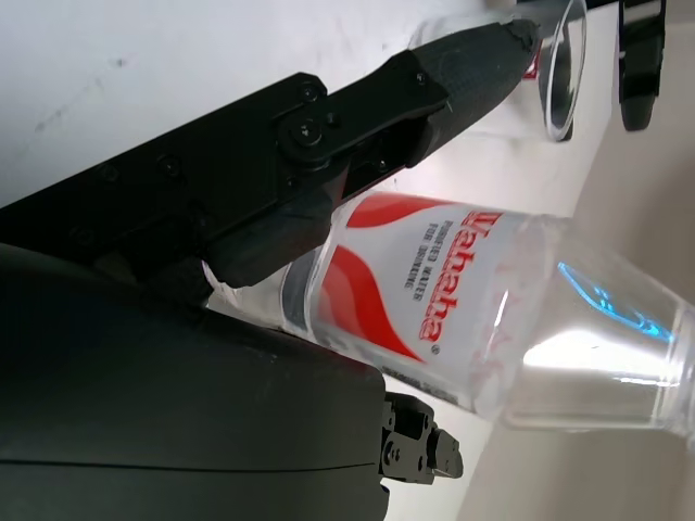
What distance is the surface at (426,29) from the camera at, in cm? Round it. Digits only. 23
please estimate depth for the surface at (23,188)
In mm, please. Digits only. 111
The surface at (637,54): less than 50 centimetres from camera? yes
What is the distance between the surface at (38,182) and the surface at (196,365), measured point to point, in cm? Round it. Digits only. 9
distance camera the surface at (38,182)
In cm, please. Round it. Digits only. 11
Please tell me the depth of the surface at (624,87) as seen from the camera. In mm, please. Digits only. 300
